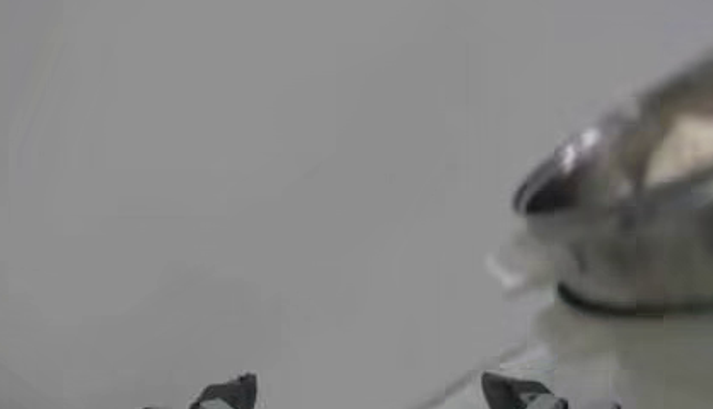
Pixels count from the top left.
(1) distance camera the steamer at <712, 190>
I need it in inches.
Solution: Somewhere near 10.1 inches.
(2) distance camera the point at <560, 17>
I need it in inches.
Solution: Somewhere near 26.0 inches.
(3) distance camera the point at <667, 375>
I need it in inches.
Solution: Somewhere near 12.9 inches.
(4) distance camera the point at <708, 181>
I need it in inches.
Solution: Somewhere near 10.1 inches.
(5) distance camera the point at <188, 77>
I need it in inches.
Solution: Somewhere near 26.8 inches.
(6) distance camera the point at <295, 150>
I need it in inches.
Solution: Somewhere near 26.9 inches.
